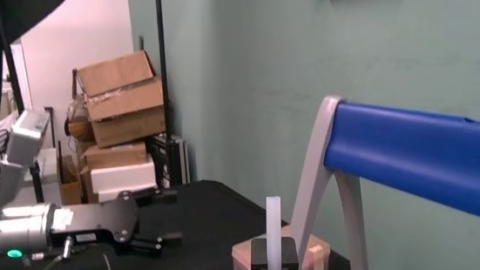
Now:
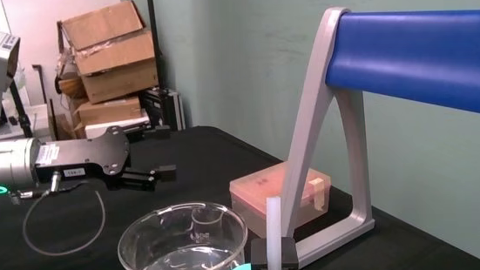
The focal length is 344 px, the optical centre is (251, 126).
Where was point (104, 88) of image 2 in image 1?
[112, 133]
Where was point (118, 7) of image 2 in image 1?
[131, 57]
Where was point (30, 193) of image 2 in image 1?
[42, 255]
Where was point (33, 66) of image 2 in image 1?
[45, 108]
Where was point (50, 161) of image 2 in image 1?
[65, 226]
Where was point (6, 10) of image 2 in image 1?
[25, 56]
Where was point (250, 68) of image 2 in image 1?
[255, 122]
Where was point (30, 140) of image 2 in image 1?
[47, 204]
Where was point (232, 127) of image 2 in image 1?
[235, 177]
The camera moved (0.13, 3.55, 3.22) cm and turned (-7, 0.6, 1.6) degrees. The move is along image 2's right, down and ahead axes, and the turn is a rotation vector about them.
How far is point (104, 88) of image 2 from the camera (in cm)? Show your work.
In image 1: (112, 133)
Lens distortion: small
With the camera's turn undone = (112, 133) rotated by (7, -0.6, -1.6) degrees = (107, 95)
Disparity in y = 95 - 88 = 7 px, too small to triangulate
Depth ≈ 175.6 cm
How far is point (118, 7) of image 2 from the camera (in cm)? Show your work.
In image 1: (131, 57)
Lens distortion: small
With the camera's turn undone = (131, 57) rotated by (7, -0.6, -1.6) degrees = (120, 15)
Disparity in y = 15 - 7 = 8 px, too small to triangulate
Depth ≈ 171.7 cm
